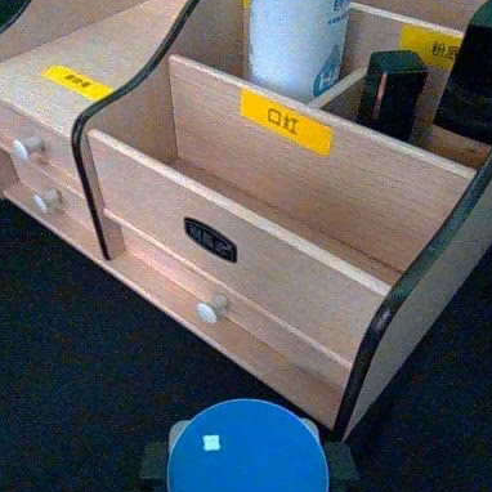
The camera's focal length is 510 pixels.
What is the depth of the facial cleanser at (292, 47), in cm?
23.2
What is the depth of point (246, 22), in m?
0.279
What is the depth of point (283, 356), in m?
0.250
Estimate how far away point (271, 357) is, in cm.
25.1
